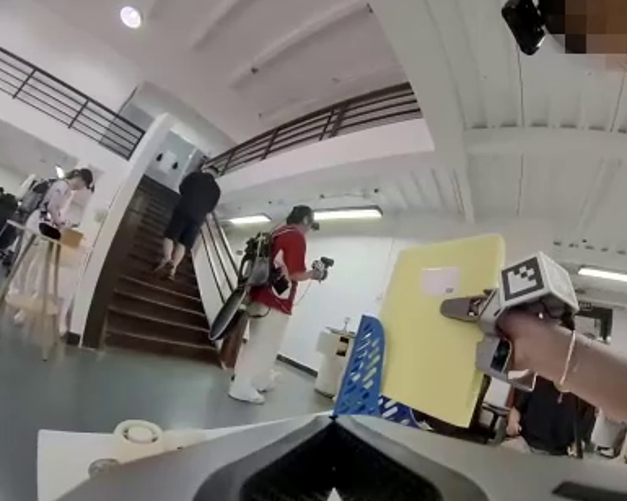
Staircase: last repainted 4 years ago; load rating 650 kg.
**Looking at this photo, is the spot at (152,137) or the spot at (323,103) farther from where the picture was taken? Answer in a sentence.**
Of the two, the spot at (152,137) and the spot at (323,103), the farther is the spot at (323,103).

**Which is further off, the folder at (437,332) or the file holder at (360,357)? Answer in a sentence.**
Depth comparison of the folder at (437,332) and the file holder at (360,357): the farther is the file holder.

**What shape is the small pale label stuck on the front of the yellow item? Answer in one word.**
Rectangular

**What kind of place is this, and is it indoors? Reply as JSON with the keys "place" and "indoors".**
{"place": "large room with a staircase and an upper level with railings", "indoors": true}

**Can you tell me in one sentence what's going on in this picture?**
A hand-held gripper holds up a yellow folder beside a blue holder with holes in it, while people stand around the room and someone climbs a staircase in the background.

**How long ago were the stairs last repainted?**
The stairs were last repainted 4 years ago.

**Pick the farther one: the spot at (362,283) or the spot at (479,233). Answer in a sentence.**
Comparing how far the spot at (362,283) and the spot at (479,233) are from the camera, the farther is the spot at (362,283).

